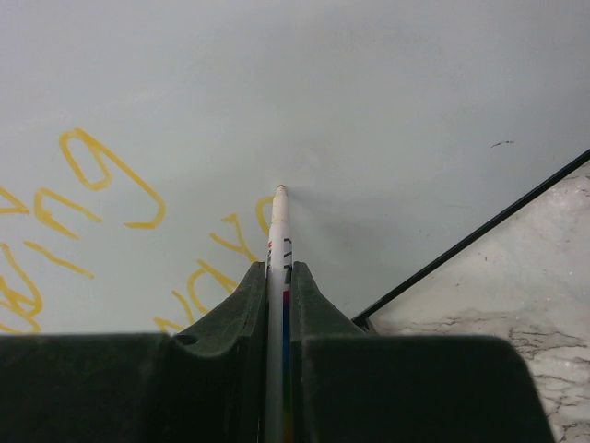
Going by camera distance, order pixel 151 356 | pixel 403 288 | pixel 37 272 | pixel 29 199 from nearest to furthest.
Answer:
pixel 151 356 → pixel 29 199 → pixel 37 272 → pixel 403 288

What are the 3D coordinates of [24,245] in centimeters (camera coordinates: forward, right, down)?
(18.5, -14.2, 1.1)

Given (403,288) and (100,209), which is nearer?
(100,209)

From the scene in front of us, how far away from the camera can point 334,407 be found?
3.2cm

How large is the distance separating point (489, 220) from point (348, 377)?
0.701 feet

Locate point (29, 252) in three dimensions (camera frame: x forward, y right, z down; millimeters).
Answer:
(188, -140, 15)

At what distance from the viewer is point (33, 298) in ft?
0.664

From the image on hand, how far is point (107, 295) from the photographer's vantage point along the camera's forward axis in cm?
20.6

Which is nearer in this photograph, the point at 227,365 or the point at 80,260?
the point at 227,365

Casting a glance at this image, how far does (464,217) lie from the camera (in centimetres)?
21.2

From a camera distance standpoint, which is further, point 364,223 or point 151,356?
point 364,223

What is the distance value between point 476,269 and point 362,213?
89 mm

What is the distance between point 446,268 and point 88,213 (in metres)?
0.212

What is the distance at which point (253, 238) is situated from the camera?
200mm

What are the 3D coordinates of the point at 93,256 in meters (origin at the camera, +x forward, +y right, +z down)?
(0.193, -0.110, 0.018)

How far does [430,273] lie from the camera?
238mm

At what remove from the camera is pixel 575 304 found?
0.687 feet

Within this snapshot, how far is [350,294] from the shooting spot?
225 millimetres

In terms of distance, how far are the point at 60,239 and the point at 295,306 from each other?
15.1 cm

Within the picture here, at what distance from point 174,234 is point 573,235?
22.9cm

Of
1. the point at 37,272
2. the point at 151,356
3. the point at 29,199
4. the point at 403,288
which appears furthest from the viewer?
the point at 403,288

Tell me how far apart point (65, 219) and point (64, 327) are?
75mm

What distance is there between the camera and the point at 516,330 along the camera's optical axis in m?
0.220
